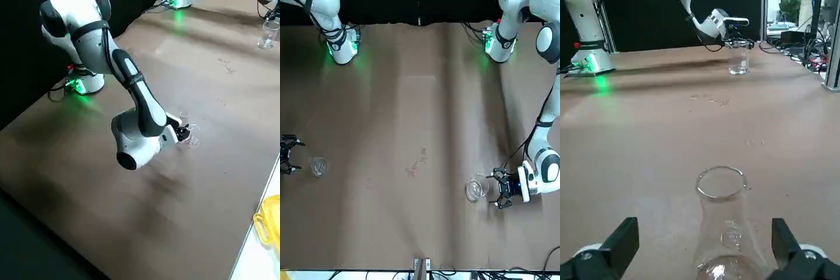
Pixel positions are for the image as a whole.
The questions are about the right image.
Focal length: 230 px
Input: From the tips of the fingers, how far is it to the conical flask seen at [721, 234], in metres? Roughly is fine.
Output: approx 0.15 metres
